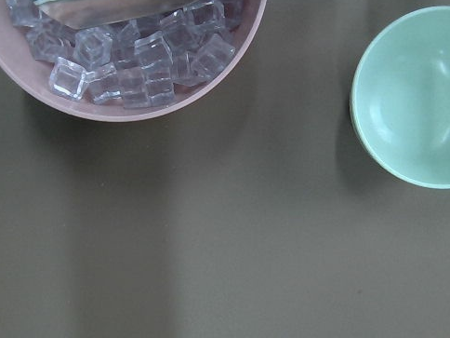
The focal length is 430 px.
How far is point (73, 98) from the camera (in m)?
0.31
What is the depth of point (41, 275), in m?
0.38
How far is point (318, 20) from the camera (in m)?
0.37
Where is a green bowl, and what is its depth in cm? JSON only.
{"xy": [431, 95], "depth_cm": 35.9}
